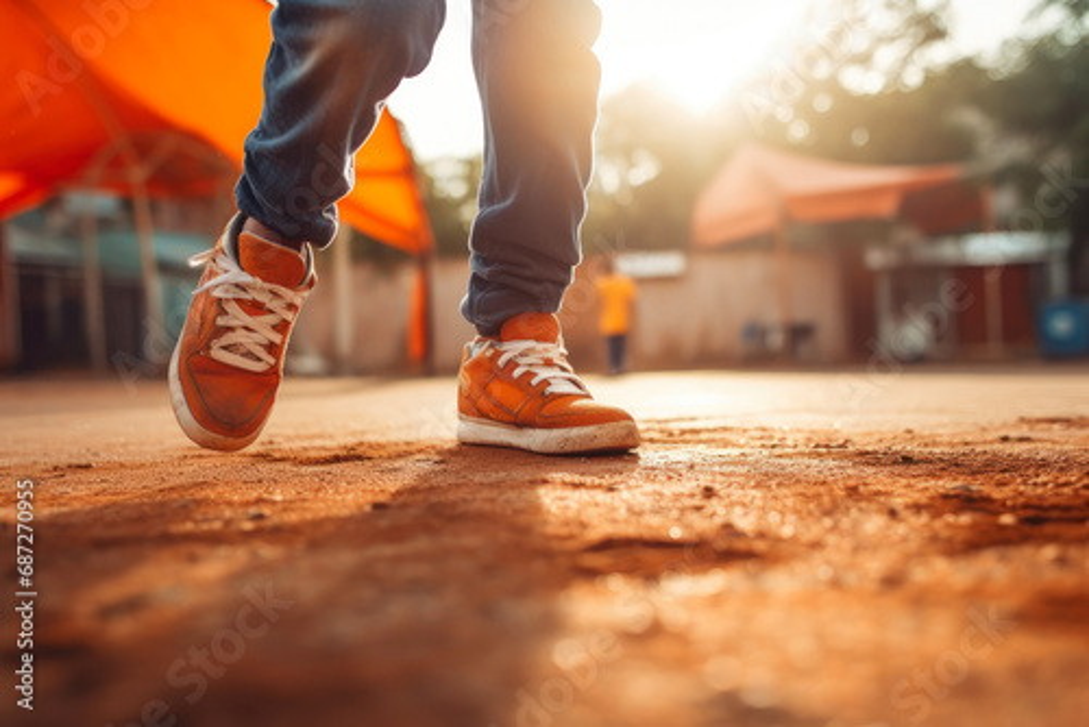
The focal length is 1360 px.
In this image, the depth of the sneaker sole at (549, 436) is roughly 1.67 metres.
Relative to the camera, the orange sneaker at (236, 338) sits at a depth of 1.64 metres.
